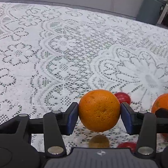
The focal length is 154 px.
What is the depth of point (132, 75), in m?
0.313
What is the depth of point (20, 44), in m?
0.285
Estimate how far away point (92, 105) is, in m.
0.138
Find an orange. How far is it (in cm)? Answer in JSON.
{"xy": [100, 110], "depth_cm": 13.6}
